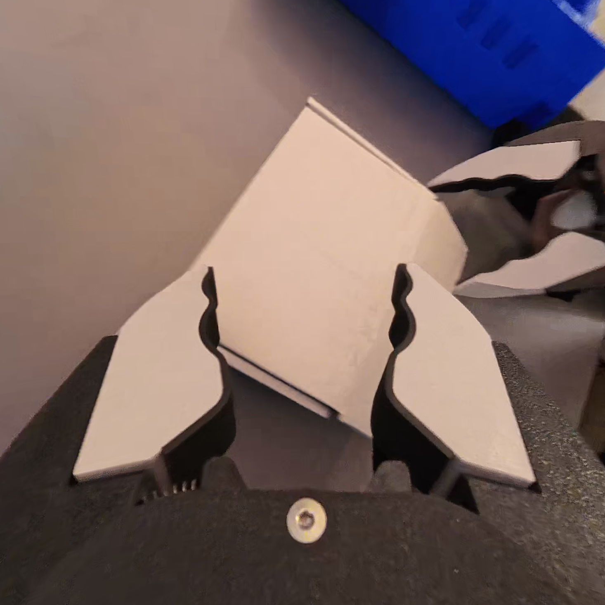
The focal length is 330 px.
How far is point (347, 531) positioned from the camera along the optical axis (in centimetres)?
5.0

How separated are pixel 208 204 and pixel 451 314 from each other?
184mm

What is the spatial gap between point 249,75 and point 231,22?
44 millimetres

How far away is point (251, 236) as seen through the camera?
177mm

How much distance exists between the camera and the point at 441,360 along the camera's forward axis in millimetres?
83

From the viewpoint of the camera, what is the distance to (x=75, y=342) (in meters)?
0.200

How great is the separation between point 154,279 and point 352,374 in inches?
5.41

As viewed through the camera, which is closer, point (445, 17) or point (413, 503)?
point (413, 503)

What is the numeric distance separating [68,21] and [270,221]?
19.8 centimetres

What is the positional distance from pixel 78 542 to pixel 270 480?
0.189 meters

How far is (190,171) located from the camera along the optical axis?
0.226m

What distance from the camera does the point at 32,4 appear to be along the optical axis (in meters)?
0.209

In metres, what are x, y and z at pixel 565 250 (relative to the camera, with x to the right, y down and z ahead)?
(0.166, -0.033, 0.203)

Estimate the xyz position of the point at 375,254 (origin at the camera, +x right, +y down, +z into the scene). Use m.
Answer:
(0.044, -0.029, 0.194)

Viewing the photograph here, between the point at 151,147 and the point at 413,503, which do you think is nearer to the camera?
the point at 413,503

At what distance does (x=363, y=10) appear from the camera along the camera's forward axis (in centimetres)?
26.7

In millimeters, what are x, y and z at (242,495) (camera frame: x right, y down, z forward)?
(-9, 30, 54)

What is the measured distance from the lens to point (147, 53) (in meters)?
0.226

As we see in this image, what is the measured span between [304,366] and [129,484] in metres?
0.120

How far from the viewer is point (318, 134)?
7.67 inches
